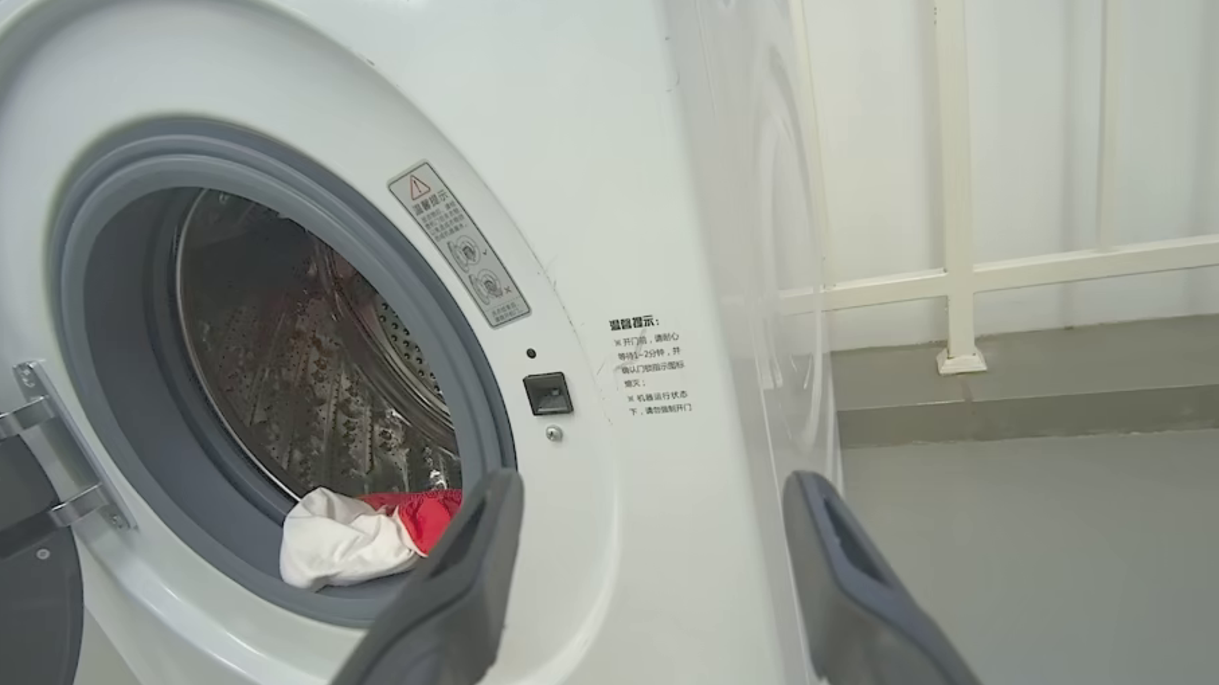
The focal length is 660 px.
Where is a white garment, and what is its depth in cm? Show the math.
Location: (348, 547)
Endpoints: (281, 544), (402, 525)
Span in pixels = √((402 - 281)² + (544 - 525)²) = 122 px
True span ≈ 8.7 cm
Depth = focal length × true span / span in pixels = 660 × 8.7 / 122 = 47.1 cm
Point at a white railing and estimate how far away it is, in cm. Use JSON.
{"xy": [1047, 267], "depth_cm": 94.4}
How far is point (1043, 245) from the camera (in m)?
0.96
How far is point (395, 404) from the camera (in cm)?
72.4
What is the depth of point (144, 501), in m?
0.46
